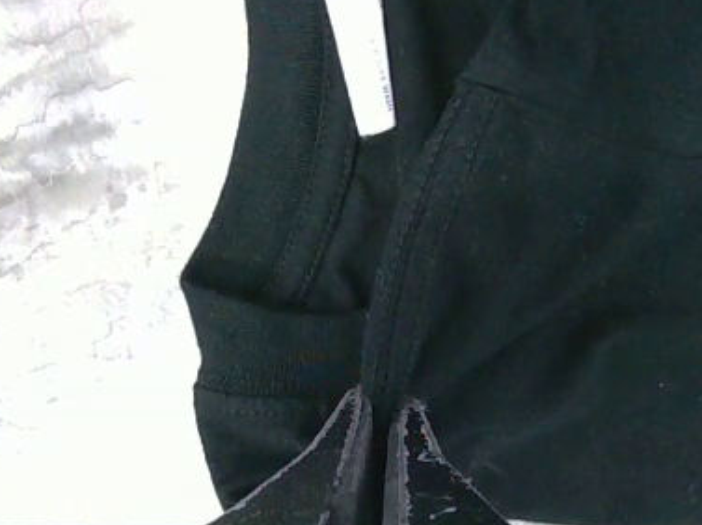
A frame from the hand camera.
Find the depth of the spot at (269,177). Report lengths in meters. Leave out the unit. 0.178
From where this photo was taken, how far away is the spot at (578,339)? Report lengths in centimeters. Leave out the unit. 17.6
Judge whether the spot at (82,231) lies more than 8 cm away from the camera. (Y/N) Y
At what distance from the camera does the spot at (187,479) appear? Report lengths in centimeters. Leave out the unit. 20.4
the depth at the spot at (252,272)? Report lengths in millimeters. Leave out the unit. 181
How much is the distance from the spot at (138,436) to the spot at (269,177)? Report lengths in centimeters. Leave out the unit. 8.2
